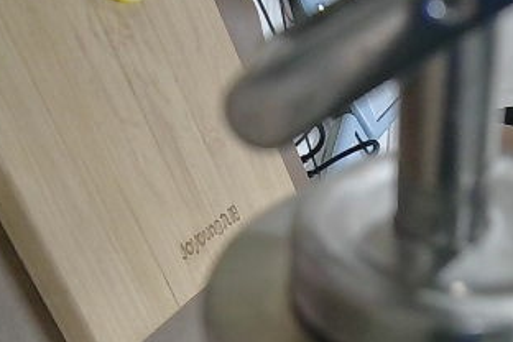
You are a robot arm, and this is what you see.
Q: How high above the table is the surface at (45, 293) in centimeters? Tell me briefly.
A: It's 0.0 centimeters up.
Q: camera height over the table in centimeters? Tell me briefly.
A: The camera is at 27.6 centimeters.
